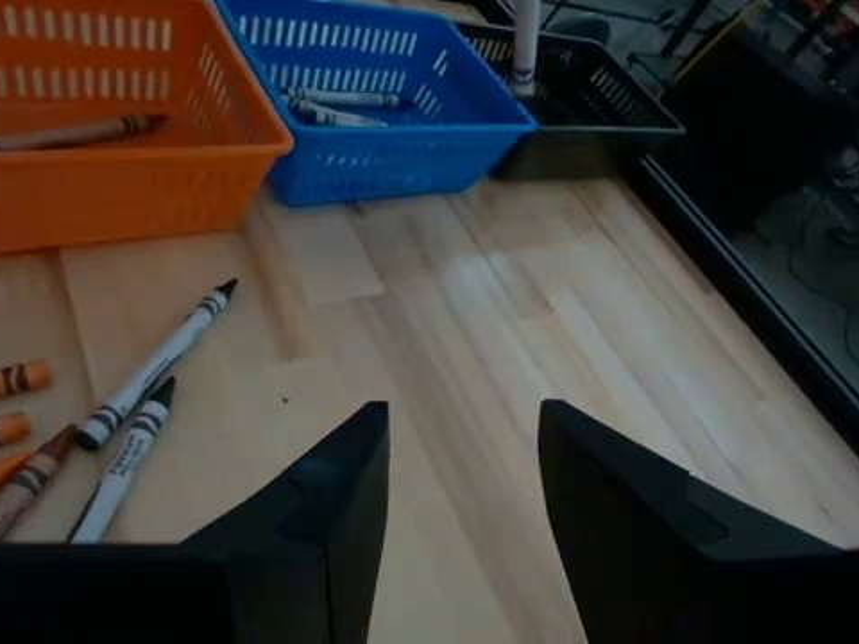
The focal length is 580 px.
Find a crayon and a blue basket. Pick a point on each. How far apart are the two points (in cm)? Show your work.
Crayon: at (110, 414), depth ≈ 19.5 cm
Blue basket: at (321, 45), depth ≈ 33.8 cm
Offset across the image ≈ 20.0 cm
Depth offset = 33.8 − 19.5 = 14.3 cm
Total distance = √(offset across the image² + depth offset²) = √(20.0² + 14.3²) = 24.6 cm
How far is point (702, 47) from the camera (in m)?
2.015
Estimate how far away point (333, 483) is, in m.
0.071
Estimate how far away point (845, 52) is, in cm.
213.5
